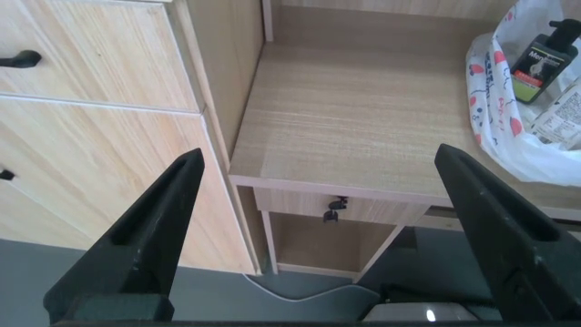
shopping bag position in the image: column 509, row 137
estimated depth of point column 86, row 275: 7.2 cm
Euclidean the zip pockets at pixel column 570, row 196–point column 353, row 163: not visible
